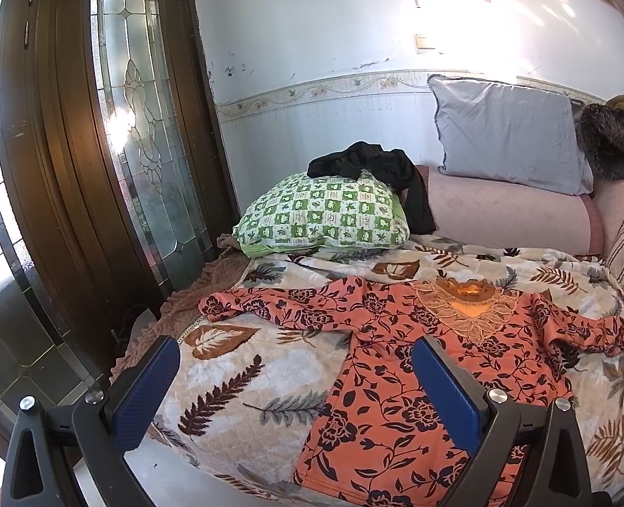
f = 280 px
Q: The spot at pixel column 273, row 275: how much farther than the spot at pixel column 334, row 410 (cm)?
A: 39.4 cm
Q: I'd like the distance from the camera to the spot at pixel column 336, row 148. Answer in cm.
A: 112.8 cm
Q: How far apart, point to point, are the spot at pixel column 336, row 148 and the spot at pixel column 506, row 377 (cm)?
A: 104.7 cm
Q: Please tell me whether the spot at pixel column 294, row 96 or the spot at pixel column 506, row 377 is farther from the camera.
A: the spot at pixel column 294, row 96
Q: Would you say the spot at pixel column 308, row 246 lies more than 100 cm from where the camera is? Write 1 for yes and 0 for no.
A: 0
